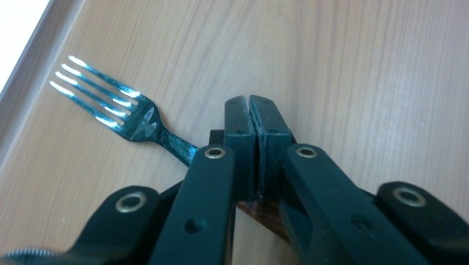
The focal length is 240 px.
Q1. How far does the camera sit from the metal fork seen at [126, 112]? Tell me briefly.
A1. About 0.128 metres.

